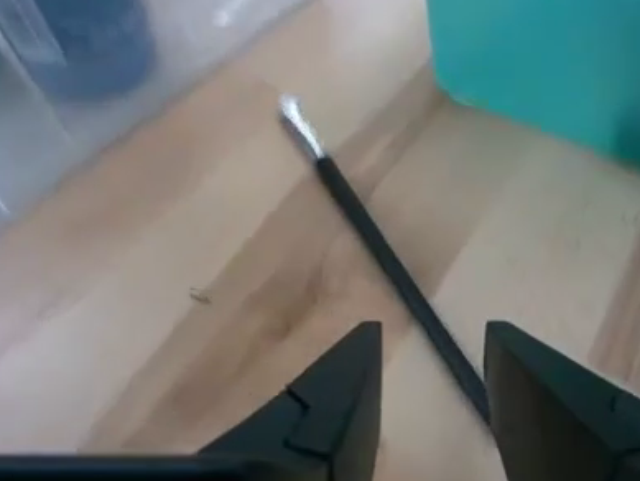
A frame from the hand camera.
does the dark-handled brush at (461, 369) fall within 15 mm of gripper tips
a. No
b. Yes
a.
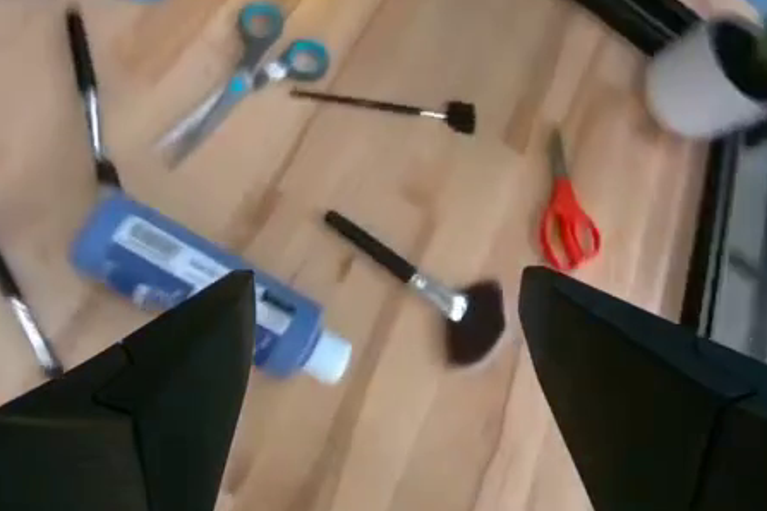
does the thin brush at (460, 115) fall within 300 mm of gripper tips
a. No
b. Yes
a.
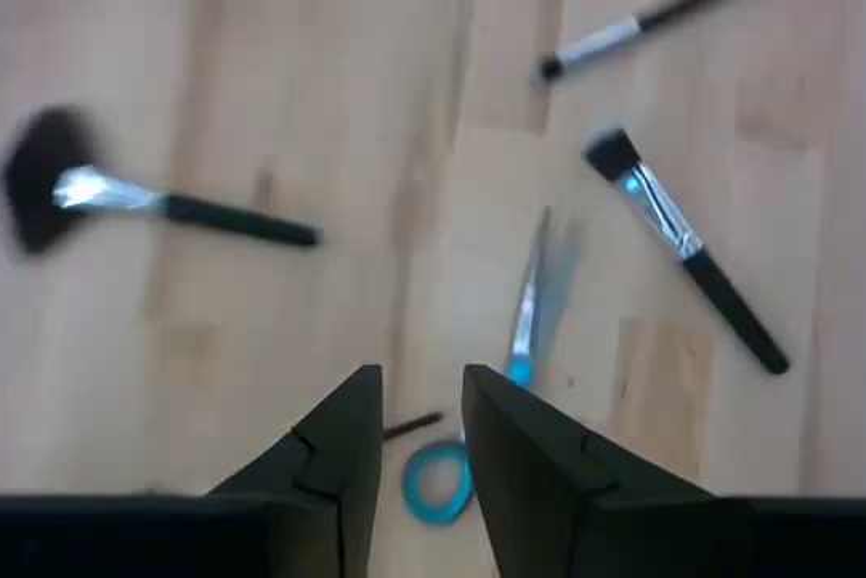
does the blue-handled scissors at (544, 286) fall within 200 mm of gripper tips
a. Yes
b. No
a.
